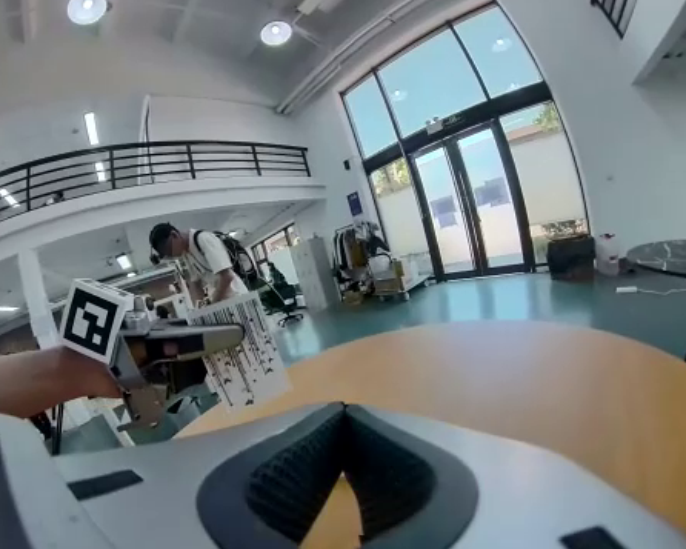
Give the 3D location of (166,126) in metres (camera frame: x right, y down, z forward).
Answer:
(-2.850, -2.464, 2.932)

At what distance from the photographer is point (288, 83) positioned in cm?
425.1

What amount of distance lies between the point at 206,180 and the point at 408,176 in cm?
316.8

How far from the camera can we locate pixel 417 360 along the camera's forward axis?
18.38 inches

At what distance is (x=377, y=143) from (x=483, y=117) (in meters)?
1.811

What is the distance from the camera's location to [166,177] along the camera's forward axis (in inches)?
113.48

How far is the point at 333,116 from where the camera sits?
13.299 ft

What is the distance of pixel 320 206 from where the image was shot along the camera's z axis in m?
4.844

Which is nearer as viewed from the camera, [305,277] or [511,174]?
[511,174]

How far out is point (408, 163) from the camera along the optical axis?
3.594 m

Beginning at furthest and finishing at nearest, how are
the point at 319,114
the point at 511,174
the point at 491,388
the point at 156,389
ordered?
1. the point at 319,114
2. the point at 511,174
3. the point at 491,388
4. the point at 156,389

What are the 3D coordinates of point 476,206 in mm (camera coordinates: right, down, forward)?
(1982, -1040, 3151)

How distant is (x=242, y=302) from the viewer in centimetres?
26.2

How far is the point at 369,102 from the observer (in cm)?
371.2

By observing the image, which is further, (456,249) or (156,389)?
(456,249)

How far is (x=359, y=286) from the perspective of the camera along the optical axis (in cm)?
427.7

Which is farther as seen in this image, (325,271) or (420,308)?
(325,271)

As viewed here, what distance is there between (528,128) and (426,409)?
12.344 ft

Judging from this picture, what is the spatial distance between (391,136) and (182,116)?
3602mm

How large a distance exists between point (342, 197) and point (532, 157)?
3220 millimetres

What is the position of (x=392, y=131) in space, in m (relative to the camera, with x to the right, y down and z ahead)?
(0.842, -2.458, 3.619)

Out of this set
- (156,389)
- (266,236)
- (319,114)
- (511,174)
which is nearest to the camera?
(156,389)

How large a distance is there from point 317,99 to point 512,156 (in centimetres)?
375.5
